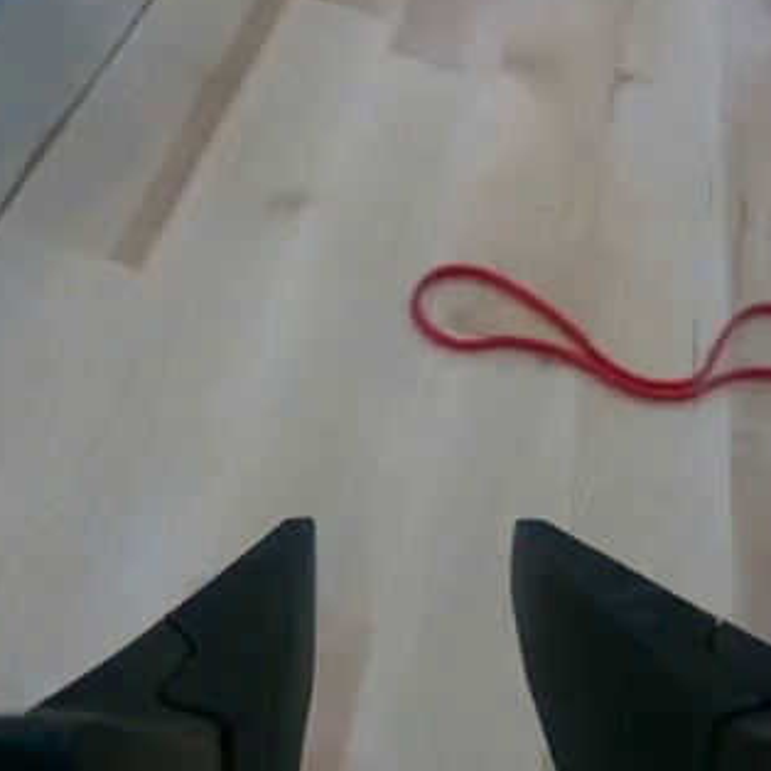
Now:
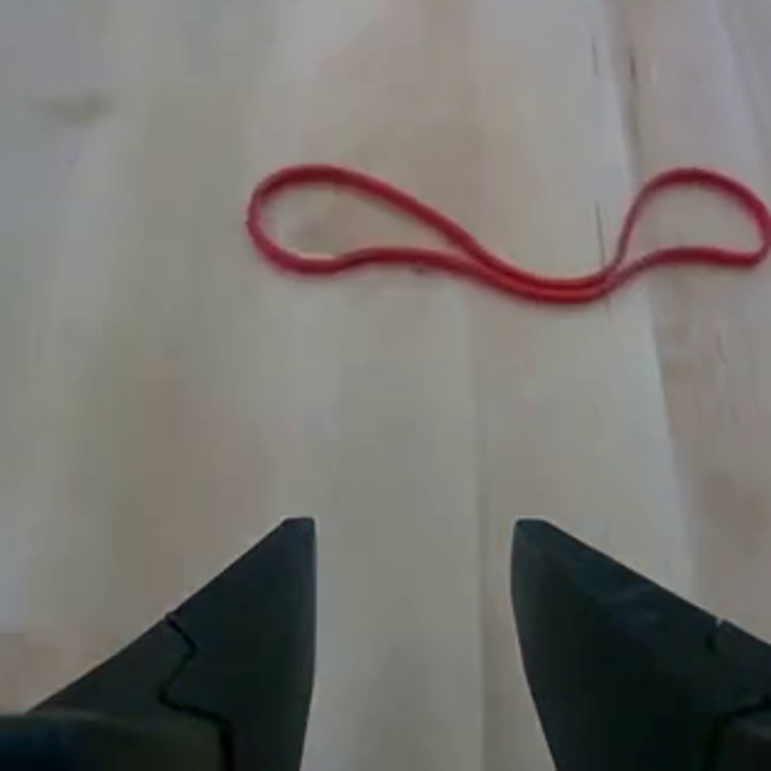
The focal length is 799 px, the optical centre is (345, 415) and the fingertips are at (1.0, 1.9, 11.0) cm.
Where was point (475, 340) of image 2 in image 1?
[580, 422]
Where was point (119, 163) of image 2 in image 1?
[318, 245]
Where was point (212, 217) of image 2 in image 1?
[382, 298]
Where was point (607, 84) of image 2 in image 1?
[717, 222]
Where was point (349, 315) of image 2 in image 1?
[482, 389]
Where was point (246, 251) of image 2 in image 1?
[407, 326]
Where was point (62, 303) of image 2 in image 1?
[263, 353]
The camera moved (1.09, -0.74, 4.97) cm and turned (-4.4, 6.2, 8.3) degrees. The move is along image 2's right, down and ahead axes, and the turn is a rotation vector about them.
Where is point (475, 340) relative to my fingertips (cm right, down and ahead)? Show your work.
In image 1: (580, 422)
Lens distortion: small
Without the rotation = (580, 422) rotated by (4.4, -6.2, -8.3) degrees = (484, 334)
Parallax in x = 484 - 475 = 9 px, too small to triangulate
Depth by eye ≈ 18.1 cm
Right of the camera = (x - centre x) × depth / focal length = (475 - 345) × 18.1 / 799 = 2.9 cm
Down from the camera = (y - centre y) × depth / focal length = (340 - 415) × 18.1 / 799 = -1.7 cm
From the fingertips = (right, down, depth) - fingertips = (2.9, -1.7, 18.1) - (1.0, 1.9, 11.0) = (1.9, -3.6, 7.1) cm
Between the fingers? no
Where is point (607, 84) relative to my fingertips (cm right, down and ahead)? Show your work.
In image 1: (717, 222)
Lens distortion: small
Without the rotation = (717, 222) rotated by (4.4, -6.2, -8.3) degrees = (589, 120)
Parallax in y = 120 - 84 = 36 px
Pixels from centre = 120 - 415 = -295 px
Depth = (focal length × move down - pixels from centre × move ahead) / parallax = (799 × (-0.74) - (-295) × 4.97) / 36 = (-591.26 - (-1466.15)) / 36 = 874.89 / 36 = 24.3 cm
Right of the camera = (x - centre x) × depth / focal length = (607 - 345) × 24.3 / 799 = 8.0 cm
Down from the camera = (y - centre y) × depth / focal length = (84 - 415) × 24.3 / 799 = -10.1 cm
From the fingertips = (right, down, depth) - fingertips = (8.0, -10.1, 24.3) - (1.0, 1.9, 11.0) = (7.0, -12.0, 13.3) cm
Between the fingers? no
